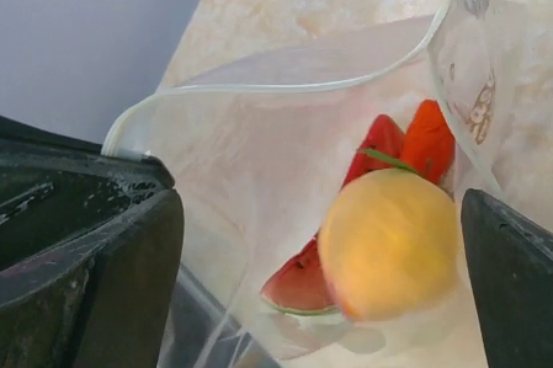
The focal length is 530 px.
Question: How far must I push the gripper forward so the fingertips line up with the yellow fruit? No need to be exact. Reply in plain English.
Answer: For the fingertips to be even with the yellow fruit, the arm must advance 24 mm.

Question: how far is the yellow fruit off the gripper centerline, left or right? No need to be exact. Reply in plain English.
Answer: The sideways correction needed to align the end effector with the yellow fruit is 31 mm to the right.

